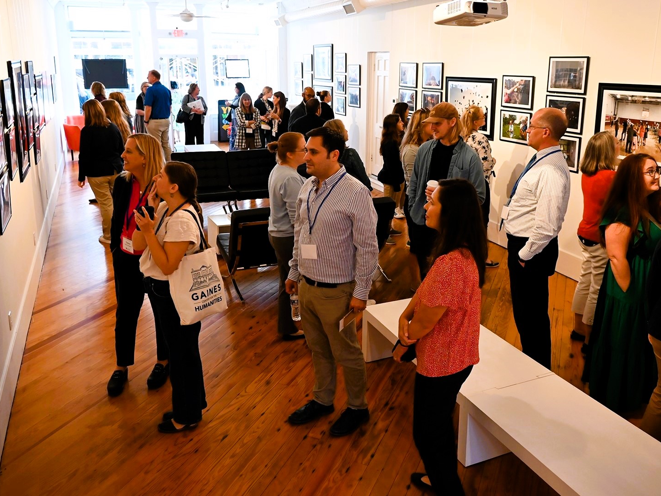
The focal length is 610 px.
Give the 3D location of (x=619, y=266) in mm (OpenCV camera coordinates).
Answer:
(1649, 106, 3433)

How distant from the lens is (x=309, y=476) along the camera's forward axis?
128 inches

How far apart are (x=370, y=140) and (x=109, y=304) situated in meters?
6.46

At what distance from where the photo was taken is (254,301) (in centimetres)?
570

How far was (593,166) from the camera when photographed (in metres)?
4.54

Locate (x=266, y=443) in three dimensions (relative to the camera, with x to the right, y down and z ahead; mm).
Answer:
(-370, 1139, 3542)

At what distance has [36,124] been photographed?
24.2 ft

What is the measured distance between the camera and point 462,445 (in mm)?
3290

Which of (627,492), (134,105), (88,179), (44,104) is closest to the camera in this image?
(627,492)

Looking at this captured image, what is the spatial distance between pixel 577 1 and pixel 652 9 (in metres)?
0.91

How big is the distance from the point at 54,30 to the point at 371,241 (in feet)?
45.0

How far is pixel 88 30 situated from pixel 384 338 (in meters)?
14.6

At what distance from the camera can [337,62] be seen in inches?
467

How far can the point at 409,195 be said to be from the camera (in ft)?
16.9

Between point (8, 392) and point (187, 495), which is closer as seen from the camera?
point (187, 495)

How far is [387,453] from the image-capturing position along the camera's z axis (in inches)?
135

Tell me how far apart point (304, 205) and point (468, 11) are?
3012 mm

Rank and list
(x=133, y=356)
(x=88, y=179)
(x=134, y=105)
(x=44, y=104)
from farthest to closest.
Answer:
1. (x=134, y=105)
2. (x=44, y=104)
3. (x=88, y=179)
4. (x=133, y=356)

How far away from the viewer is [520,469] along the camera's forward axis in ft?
10.8

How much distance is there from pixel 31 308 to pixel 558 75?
18.2ft

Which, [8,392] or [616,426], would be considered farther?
[8,392]

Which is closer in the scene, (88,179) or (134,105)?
(88,179)

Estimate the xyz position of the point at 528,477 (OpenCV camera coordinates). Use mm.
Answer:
(1059, 1227, 3222)
